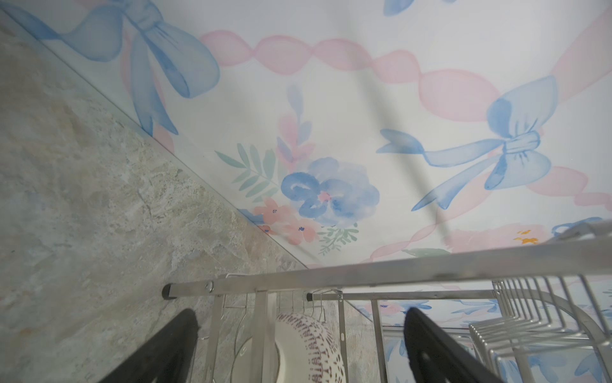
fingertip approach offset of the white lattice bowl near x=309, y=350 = 5.0 cm.
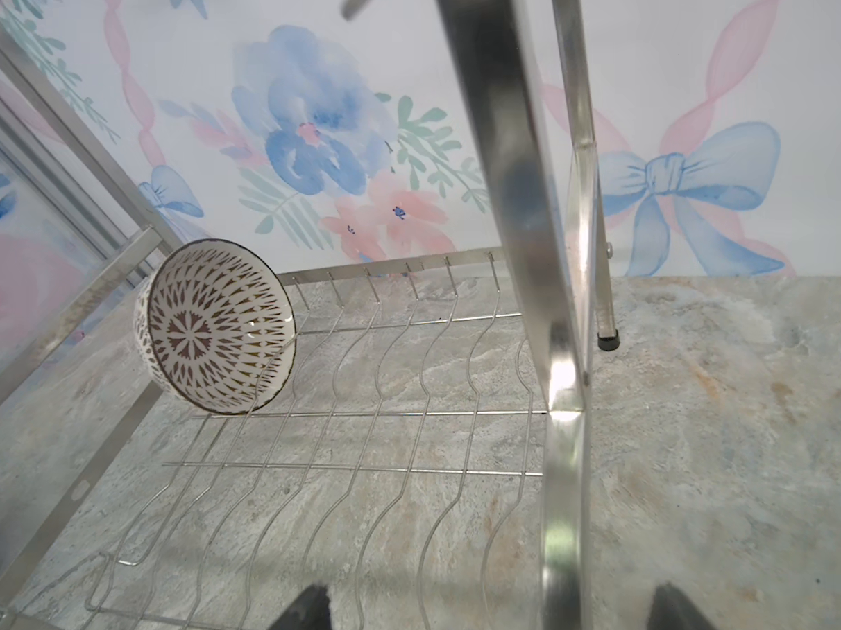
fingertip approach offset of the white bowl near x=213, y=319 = 26.0 cm.
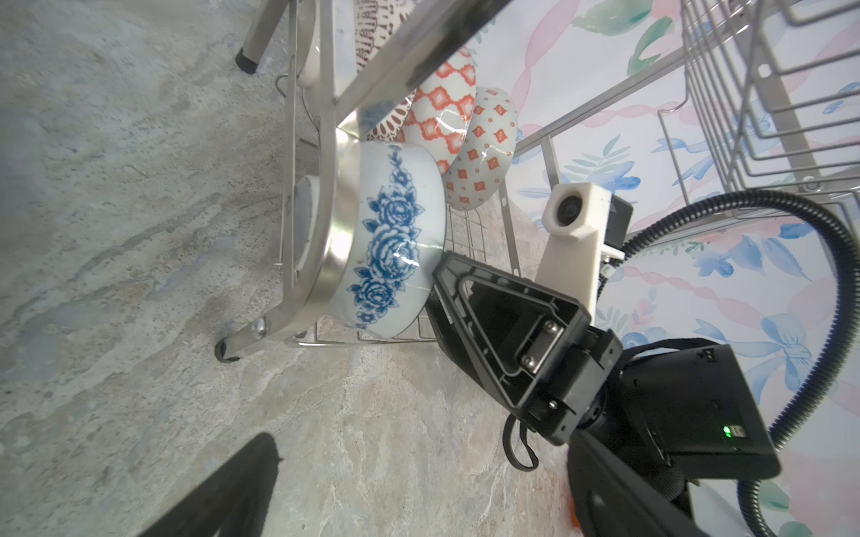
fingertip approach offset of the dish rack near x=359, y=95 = 6.4 cm.
